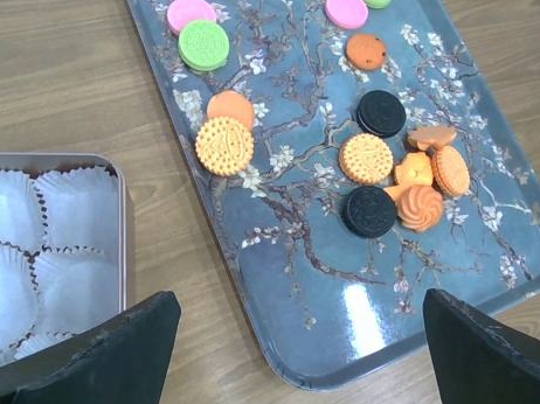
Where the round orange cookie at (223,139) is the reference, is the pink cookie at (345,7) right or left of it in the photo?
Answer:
right
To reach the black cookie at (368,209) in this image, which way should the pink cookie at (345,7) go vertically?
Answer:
down
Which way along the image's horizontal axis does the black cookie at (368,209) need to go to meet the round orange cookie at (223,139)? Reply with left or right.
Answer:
left
